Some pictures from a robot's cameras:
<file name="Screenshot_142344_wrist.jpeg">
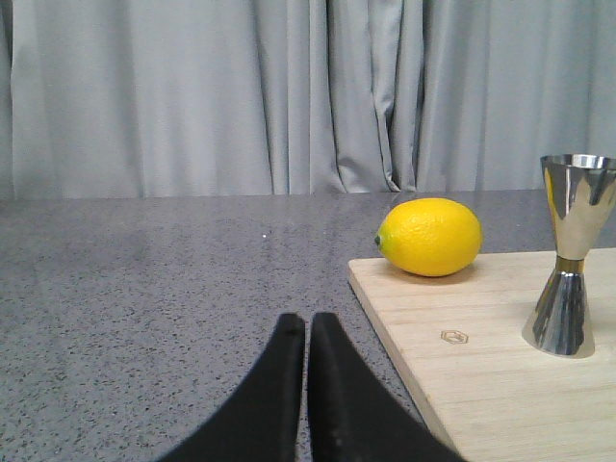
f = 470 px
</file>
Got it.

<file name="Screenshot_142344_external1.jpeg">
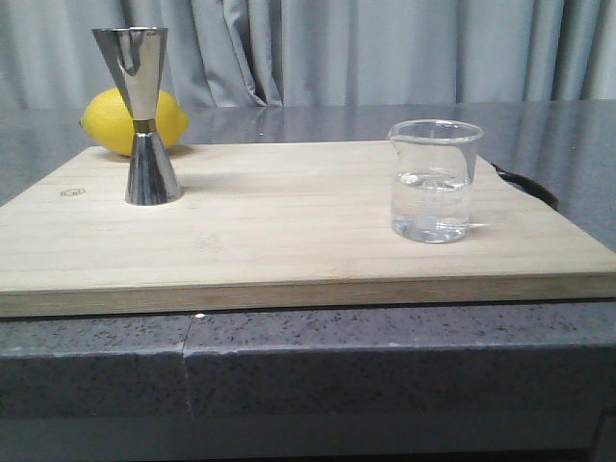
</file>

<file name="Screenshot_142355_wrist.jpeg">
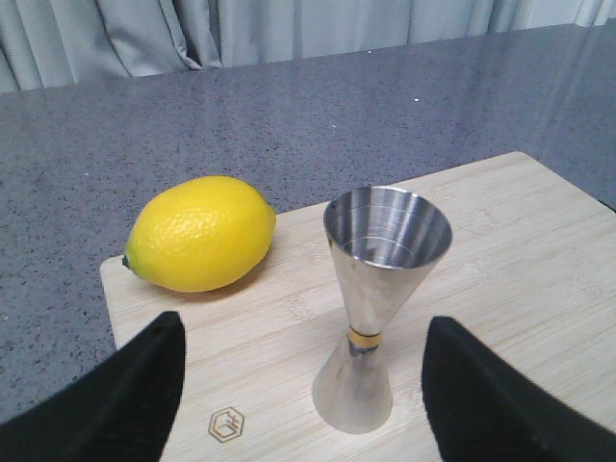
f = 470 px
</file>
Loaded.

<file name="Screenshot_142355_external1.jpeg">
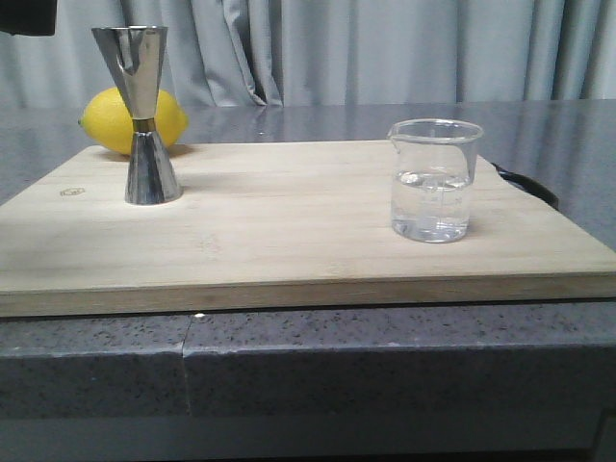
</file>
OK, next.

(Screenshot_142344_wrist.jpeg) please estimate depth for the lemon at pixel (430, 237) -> 365 mm.
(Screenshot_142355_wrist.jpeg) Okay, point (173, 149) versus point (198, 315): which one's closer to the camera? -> Point (198, 315).
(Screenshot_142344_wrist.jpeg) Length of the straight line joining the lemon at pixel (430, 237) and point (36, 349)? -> 291 mm.
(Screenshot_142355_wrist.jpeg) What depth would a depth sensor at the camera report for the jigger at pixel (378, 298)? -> 174 mm.
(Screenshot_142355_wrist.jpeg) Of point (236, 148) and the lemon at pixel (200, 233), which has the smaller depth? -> The lemon at pixel (200, 233).
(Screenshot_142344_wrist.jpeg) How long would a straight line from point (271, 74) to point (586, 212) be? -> 540 mm.
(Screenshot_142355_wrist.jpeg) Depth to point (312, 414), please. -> 237 mm.
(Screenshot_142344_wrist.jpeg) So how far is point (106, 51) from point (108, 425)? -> 556 mm.
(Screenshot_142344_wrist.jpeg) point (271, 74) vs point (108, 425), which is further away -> Point (271, 74).
